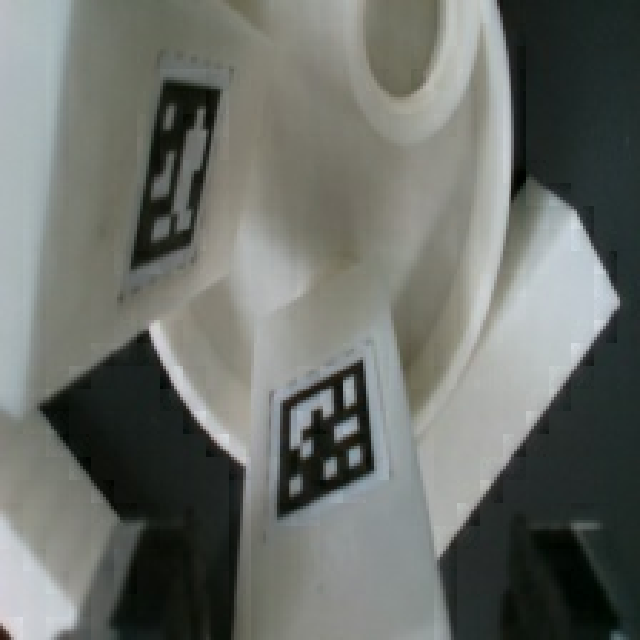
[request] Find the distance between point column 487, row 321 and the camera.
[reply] 12.8 cm
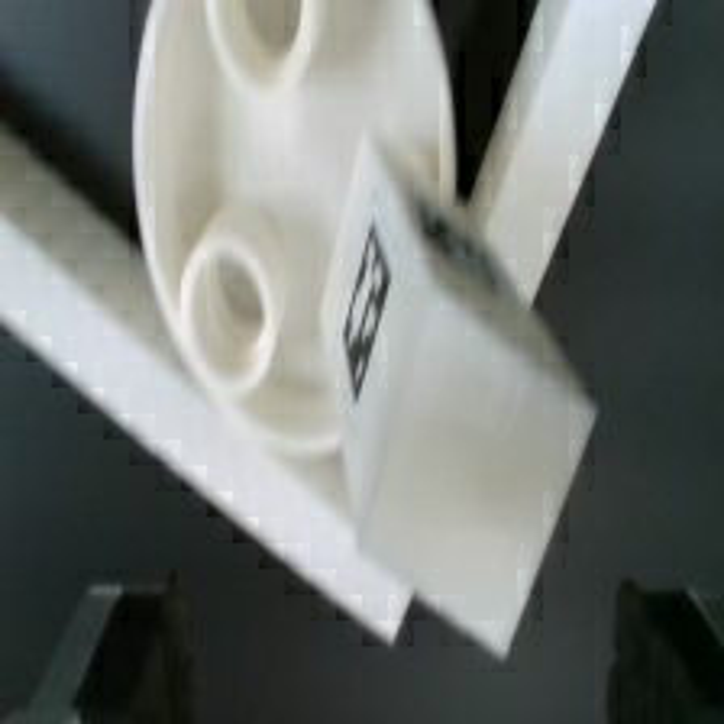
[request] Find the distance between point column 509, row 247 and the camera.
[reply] 16.1 cm
